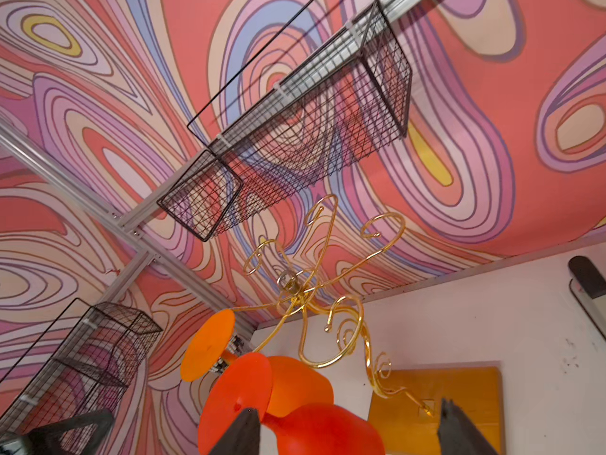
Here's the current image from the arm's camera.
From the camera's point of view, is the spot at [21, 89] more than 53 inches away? no
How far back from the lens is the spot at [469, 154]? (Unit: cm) Roughly 49 centimeters from the viewpoint.
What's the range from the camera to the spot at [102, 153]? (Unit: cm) Approximately 77 centimeters.
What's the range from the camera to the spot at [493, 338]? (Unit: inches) The camera is 19 inches from the spot at [493, 338].
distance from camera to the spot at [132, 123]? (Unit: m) I'd estimate 0.69 meters.
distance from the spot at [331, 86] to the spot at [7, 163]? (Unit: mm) Roughly 739 millimeters.
